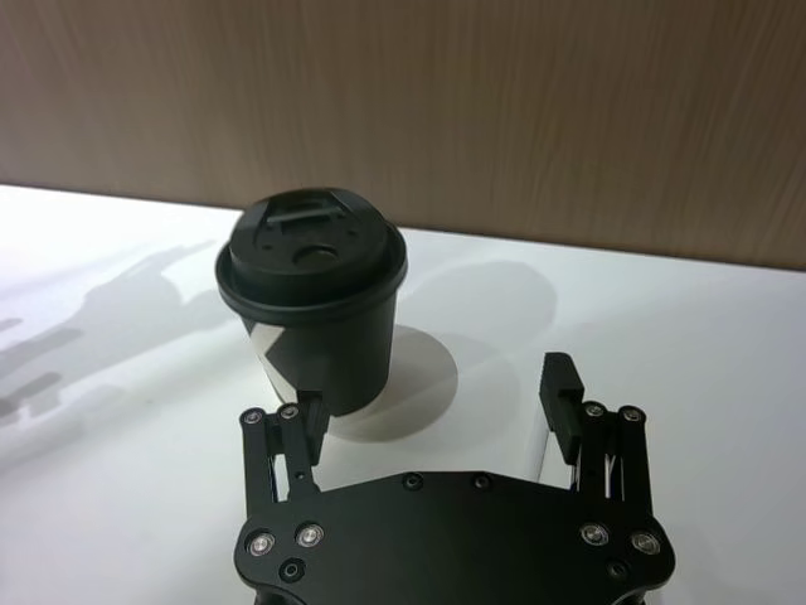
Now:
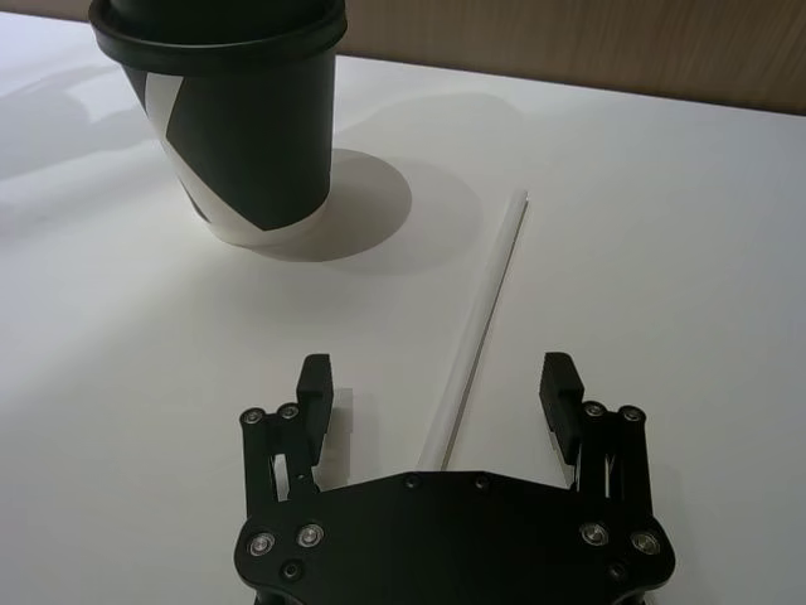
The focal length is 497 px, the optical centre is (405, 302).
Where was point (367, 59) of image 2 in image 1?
[409, 230]
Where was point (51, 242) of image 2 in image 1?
[157, 426]
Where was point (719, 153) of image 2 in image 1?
[729, 312]
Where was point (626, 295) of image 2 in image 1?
[653, 469]
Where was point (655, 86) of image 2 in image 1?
[665, 247]
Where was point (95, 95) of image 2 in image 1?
[184, 276]
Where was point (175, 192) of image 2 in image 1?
[256, 372]
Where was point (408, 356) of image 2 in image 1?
hidden
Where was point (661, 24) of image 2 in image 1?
[664, 201]
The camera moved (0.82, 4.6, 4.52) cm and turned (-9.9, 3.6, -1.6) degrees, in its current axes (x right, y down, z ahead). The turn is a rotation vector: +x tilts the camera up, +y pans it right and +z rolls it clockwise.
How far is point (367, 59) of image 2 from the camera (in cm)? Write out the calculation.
Same point in image 1: (409, 230)
Lens distortion: small
Corrected for the turn = (409, 230) rotated by (9.9, -3.6, 1.6) degrees = (381, 139)
Parallax in y = 139 - 59 = 80 px
Pixels from centre = 139 - 302 = -163 px
Depth = (focal length · move down - pixels from centre · move ahead) / parallax = (497 · 4.6 - (-163) · 4.52) / 80 = (2286.2 - (-736.76)) / 80 = 3022.96 / 80 = 37.8 cm
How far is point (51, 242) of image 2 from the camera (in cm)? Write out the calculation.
Same point in image 1: (157, 426)
Lens distortion: small
Corrected for the turn = (157, 426) rotated by (9.9, -3.6, 1.6) degrees = (122, 333)
Parallax in y = 333 - 242 = 91 px
Pixels from centre = 333 - 302 = 31 px
Depth = (focal length · move down - pixels from centre · move ahead) / parallax = (497 · 4.6 - 31 · 4.52) / 91 = (2286.2 - 140.12) / 91 = 2146.08 / 91 = 23.6 cm
